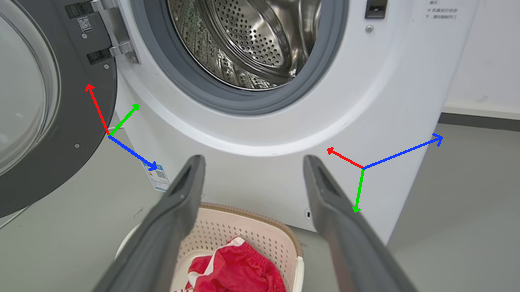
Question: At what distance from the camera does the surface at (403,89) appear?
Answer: About 0.327m.

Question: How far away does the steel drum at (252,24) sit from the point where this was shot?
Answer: About 0.731m.

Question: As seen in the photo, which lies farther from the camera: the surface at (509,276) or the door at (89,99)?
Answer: The surface at (509,276).

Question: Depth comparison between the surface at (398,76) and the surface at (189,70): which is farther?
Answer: The surface at (189,70).

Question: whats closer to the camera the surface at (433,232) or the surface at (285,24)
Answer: The surface at (433,232).

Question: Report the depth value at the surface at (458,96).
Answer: About 0.845m.

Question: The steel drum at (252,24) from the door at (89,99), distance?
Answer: About 0.494m.

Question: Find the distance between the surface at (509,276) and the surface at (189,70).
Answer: About 0.762m.

